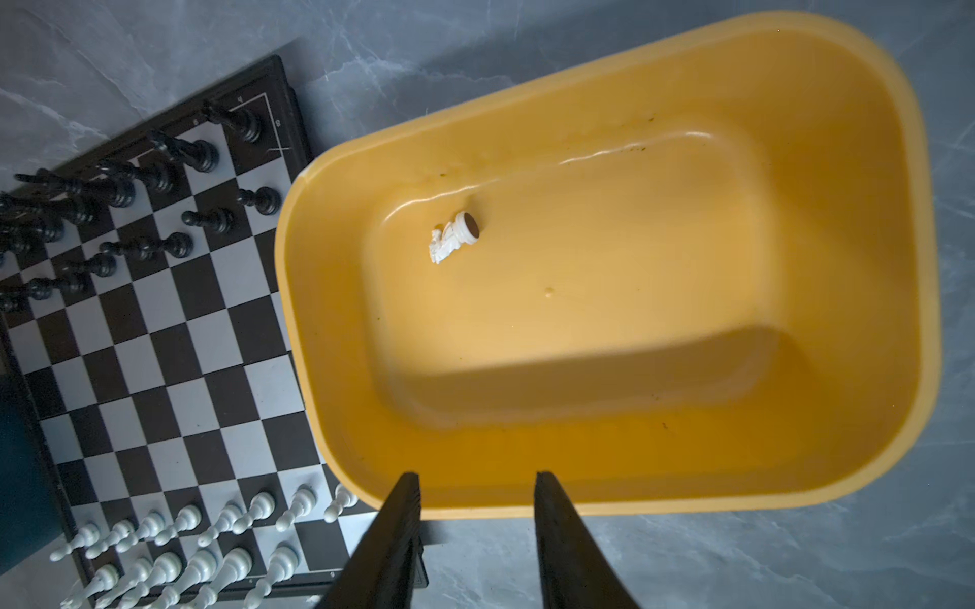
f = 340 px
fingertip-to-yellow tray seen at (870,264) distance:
16.2 cm.
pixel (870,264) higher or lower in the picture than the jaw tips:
Higher.
